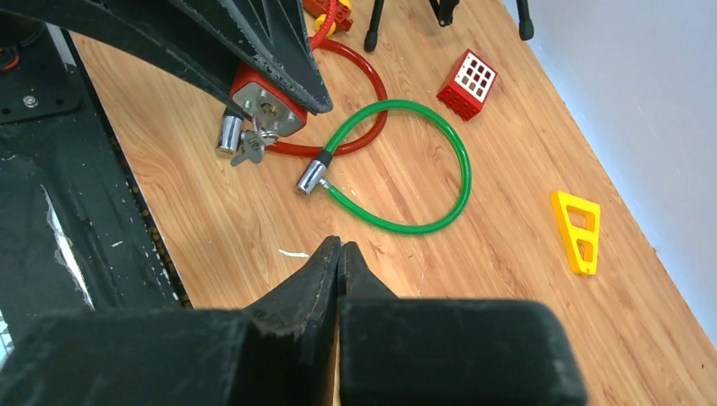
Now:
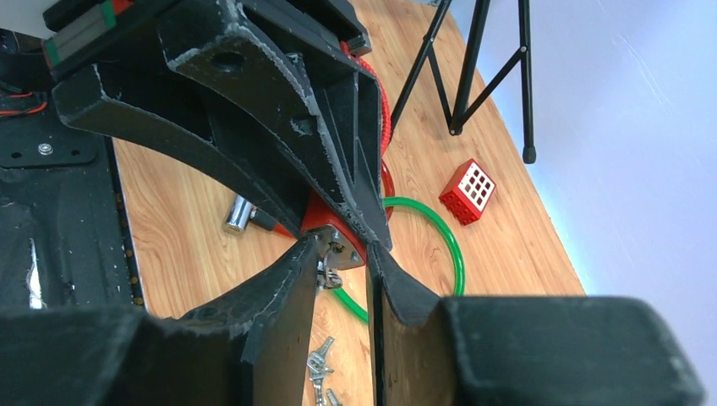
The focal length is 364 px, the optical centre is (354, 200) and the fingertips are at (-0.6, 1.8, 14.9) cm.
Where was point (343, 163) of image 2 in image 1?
[251, 16]
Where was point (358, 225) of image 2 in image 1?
[283, 80]
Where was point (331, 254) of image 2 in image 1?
[267, 117]
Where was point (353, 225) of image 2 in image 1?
[277, 81]
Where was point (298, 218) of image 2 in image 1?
[227, 86]
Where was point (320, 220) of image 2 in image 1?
[242, 80]
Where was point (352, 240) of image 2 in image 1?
[282, 98]
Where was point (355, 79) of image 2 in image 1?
out of view
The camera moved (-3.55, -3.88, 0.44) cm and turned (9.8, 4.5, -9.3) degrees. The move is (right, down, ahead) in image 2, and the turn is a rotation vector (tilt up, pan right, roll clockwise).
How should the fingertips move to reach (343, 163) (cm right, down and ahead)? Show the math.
In image 1: (251, 16)
Lens distortion: small
With the camera's turn undone = (251, 16) rotated by (-9.8, -4.5, 9.3) degrees = (253, 70)
Parallax in y = 70 − 163 = -93 px
Pixels from centre = 70 − 200 = -130 px
Depth = (focal length × move down − pixels from centre × move ahead) / parallax = (364 × (-3.88) − (-130) × 0.44) / (-93) = (-1412.32 − (-57.2)) / (-93) = -1355.12 / (-93) = 14.6 cm
Right of the camera = (x − centre x) × depth / focal length = (343 − 354) × 14.6 / 364 = -0.4 cm
Down from the camera = (y − centre y) × depth / focal length = (163 − 200) × 14.6 / 364 = -1.5 cm
Offset = (right, down, depth) − fingertips = (-0.4, -1.5, 14.6) − (-0.6, 1.8, 14.9) = (0.2, -3.3, -0.3) cm
Would the fingertips close on that exact spot? no
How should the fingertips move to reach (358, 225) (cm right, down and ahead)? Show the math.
In image 1: (283, 80)
Lens distortion: small
With the camera's turn undone = (283, 80) rotated by (-9.8, -4.5, 9.3) degrees = (272, 133)
Parallax in y = 133 − 225 = -92 px
Pixels from centre = 133 − 200 = -67 px
Depth = (focal length × move down − pixels from centre × move ahead) / parallax = (364 × (-3.88) − (-67) × 0.44) / (-92) = (-1412.32 − (-29.48)) / (-92) = -1382.84 / (-92) = 15.0 cm
Right of the camera = (x − centre x) × depth / focal length = (358 − 354) × 15.0 / 364 = 0.2 cm
Down from the camera = (y − centre y) × depth / focal length = (225 − 200) × 15.0 / 364 = 1.0 cm
Offset = (right, down, depth) − fingertips = (0.2, 1.0, 15.0) − (-0.6, 1.8, 14.9) = (0.8, -0.8, 0.1) cm
Would the fingertips close on that exact spot? maybe
